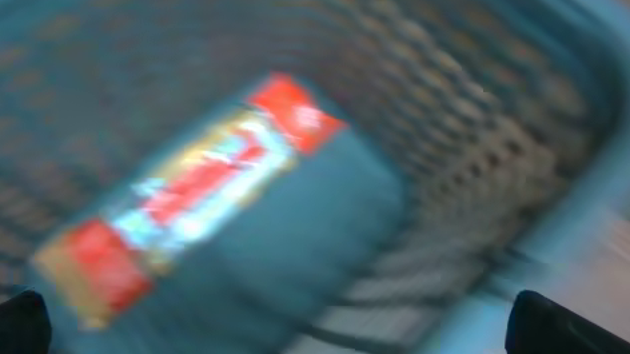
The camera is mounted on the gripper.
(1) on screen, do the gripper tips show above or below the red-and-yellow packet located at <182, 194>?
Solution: Below
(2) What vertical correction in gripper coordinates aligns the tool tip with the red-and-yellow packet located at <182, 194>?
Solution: Down: 14.5 cm
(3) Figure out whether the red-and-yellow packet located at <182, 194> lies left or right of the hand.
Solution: Left
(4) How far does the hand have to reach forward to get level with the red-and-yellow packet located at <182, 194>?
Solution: 30.2 cm
